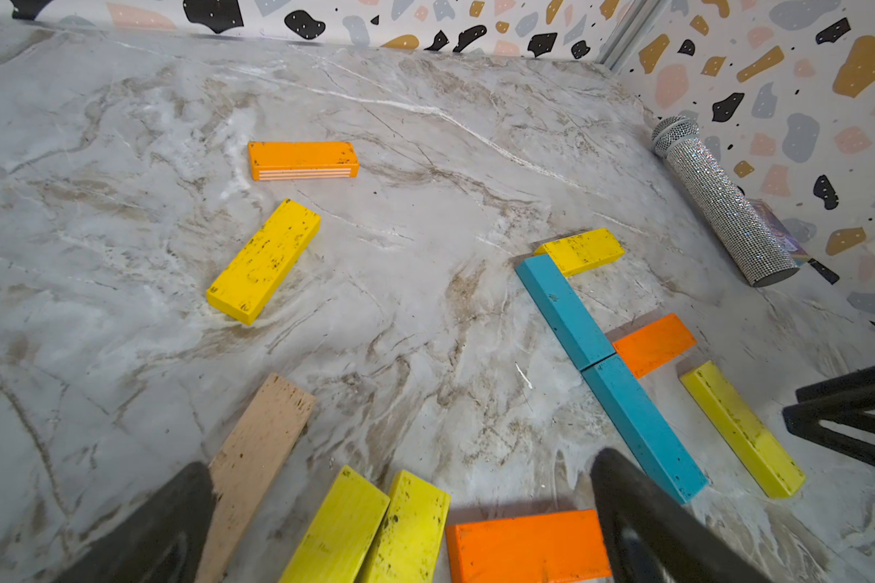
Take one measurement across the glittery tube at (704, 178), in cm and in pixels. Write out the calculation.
True span: about 21.8 cm
Edges: (662, 120), (779, 281)
Apparent span = sqrt((779 - 662)^2 + (281 - 120)^2) = 199 px
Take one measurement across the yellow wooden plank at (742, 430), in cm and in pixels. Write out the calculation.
True span: about 3.1 cm
Edges: (727, 443), (758, 418)
Apparent span = sqrt((758 - 727)^2 + (443 - 418)^2) = 40 px
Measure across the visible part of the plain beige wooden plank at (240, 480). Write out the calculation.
True span: about 2.9 cm
Edges: (210, 464), (265, 493)
Apparent span = sqrt((265 - 210)^2 + (493 - 464)^2) = 62 px
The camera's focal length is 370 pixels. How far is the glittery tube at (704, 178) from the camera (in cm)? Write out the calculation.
Depth = focal length * true span / apparent span = 370 * 21.8 / 199 = 40.5 cm
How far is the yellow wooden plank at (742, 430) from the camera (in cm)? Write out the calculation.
Depth = focal length * true span / apparent span = 370 * 3.1 / 40 = 28.7 cm
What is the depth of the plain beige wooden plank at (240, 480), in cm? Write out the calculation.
Depth = focal length * true span / apparent span = 370 * 2.9 / 62 = 17.3 cm
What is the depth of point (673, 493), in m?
0.230
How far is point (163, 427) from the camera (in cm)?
18.6
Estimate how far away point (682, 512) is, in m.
0.073
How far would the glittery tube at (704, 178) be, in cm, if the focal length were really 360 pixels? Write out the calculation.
Depth = focal length * true span / apparent span = 360 * 21.8 / 199 = 39.4 cm
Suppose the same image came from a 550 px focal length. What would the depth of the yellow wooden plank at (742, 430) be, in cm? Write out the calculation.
Depth = focal length * true span / apparent span = 550 * 3.1 / 40 = 42.6 cm
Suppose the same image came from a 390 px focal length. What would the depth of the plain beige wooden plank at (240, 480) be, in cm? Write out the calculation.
Depth = focal length * true span / apparent span = 390 * 2.9 / 62 = 18.2 cm
